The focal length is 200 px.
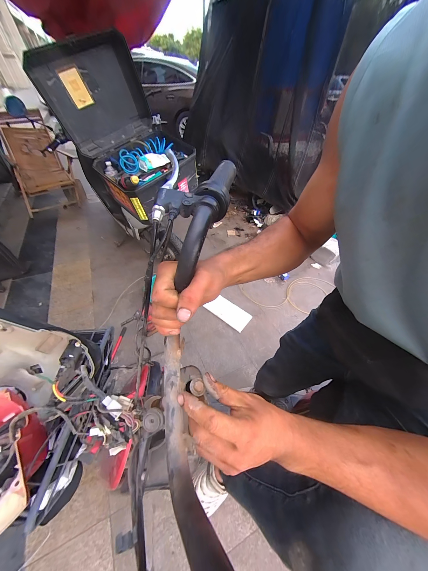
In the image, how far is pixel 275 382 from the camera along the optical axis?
0.675 meters

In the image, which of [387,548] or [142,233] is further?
[142,233]

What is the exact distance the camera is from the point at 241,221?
2503 millimetres

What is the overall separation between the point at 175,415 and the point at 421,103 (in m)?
0.388

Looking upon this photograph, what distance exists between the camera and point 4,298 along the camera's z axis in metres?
1.462

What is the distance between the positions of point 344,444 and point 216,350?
1108 mm

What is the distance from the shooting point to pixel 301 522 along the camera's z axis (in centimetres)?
27.6

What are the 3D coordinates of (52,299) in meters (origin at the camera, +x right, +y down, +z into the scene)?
(-1.250, 0.107, 1.515)

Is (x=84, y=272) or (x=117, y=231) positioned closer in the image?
(x=84, y=272)

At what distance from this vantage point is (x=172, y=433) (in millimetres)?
224

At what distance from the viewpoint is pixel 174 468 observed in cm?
19.9

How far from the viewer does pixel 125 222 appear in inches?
70.77

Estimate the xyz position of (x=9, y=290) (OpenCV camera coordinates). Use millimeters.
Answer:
(-1575, 42, 1513)

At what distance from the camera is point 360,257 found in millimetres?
265

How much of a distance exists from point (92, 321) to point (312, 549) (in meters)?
1.513

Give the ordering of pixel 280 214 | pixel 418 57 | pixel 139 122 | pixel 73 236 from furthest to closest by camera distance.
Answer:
pixel 280 214
pixel 73 236
pixel 139 122
pixel 418 57

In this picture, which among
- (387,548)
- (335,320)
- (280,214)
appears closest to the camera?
(387,548)

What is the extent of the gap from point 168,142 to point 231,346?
1268mm

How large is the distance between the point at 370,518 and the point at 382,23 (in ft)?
8.189

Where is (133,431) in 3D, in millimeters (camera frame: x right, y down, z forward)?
(-123, 222, 299)

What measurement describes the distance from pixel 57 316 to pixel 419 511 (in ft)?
5.973

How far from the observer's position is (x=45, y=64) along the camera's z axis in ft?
2.506
